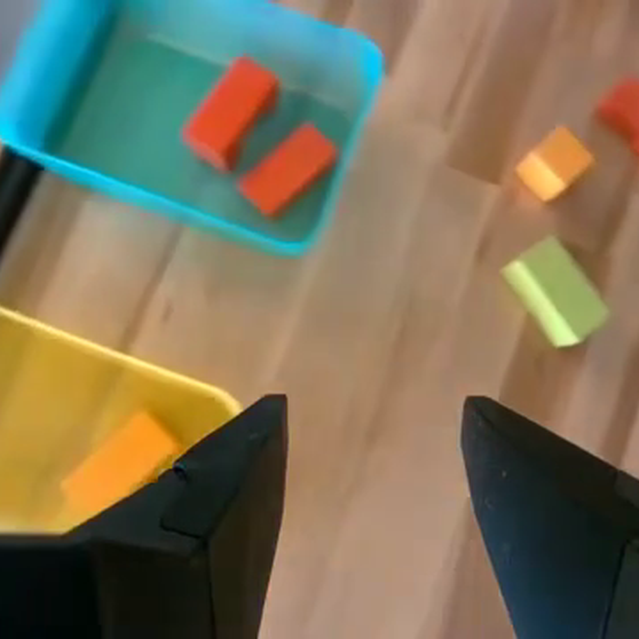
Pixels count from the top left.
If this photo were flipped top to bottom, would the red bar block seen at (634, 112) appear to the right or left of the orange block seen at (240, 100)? Right
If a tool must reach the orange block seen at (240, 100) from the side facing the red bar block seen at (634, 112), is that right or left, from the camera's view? Right
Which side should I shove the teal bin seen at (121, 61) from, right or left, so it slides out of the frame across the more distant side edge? Left
